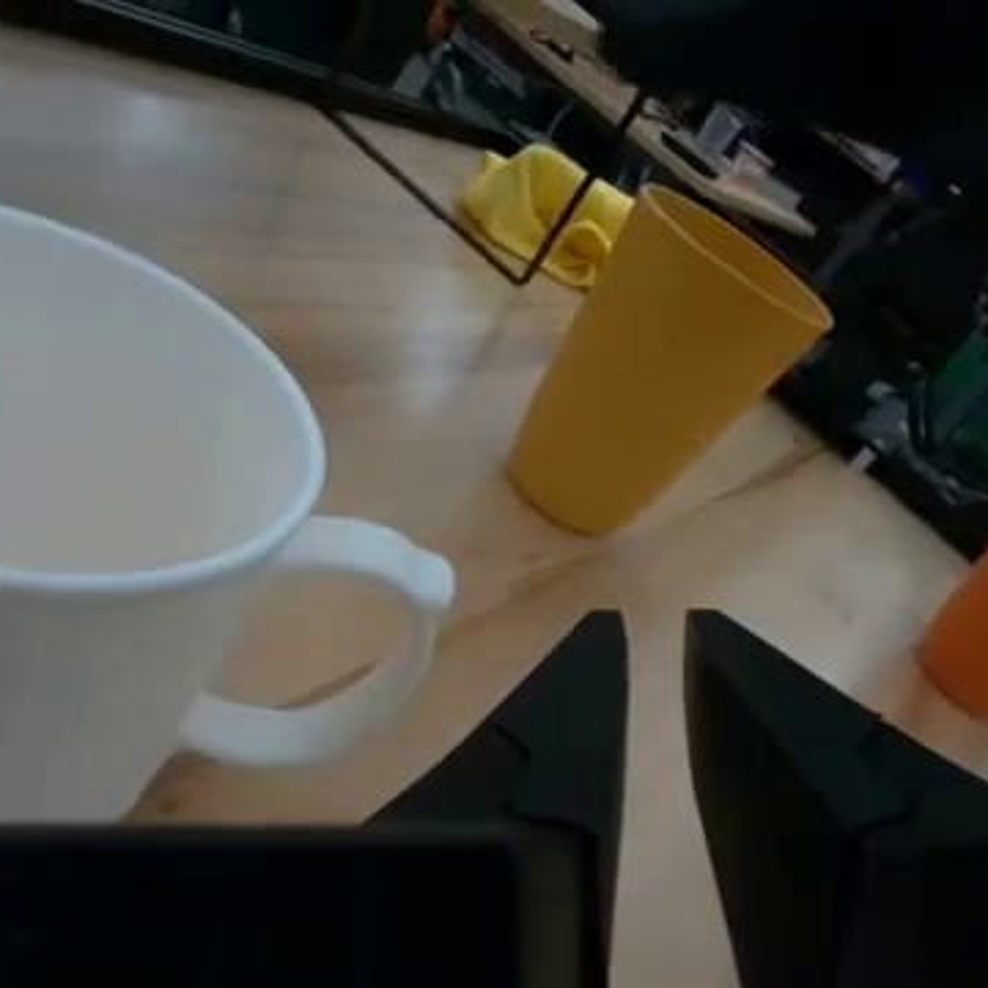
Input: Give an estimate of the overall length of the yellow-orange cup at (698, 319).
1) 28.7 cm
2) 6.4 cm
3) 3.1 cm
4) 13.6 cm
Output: 4
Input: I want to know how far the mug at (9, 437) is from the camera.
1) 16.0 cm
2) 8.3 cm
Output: 1
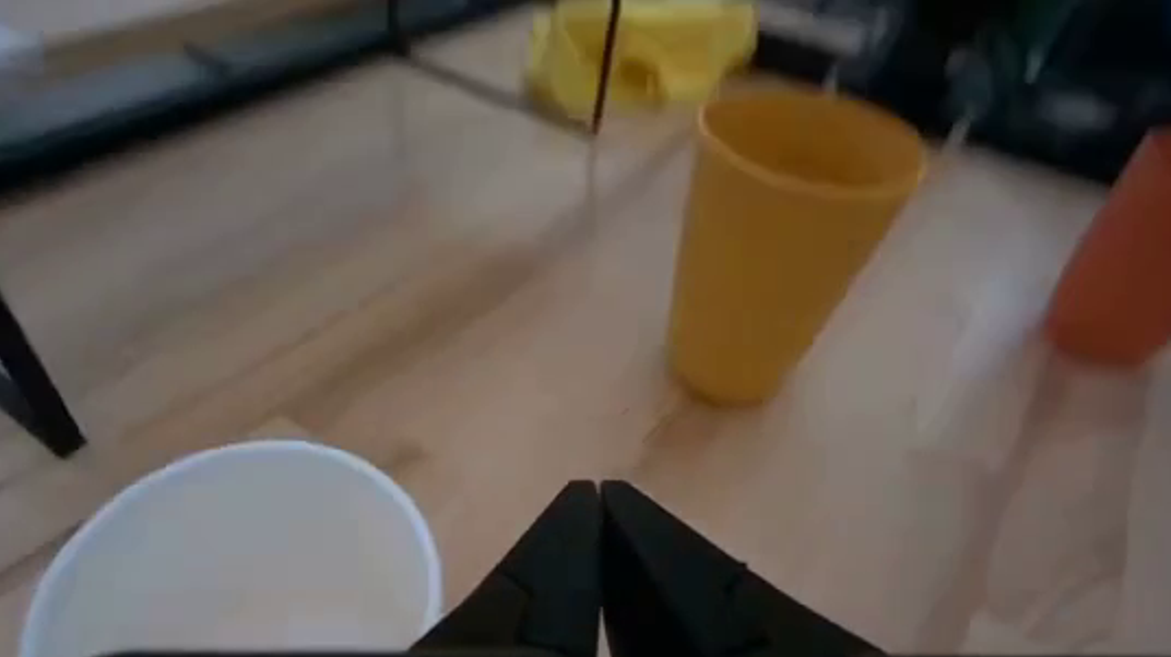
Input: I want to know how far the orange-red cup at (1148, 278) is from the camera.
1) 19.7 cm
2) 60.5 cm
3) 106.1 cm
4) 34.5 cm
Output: 4
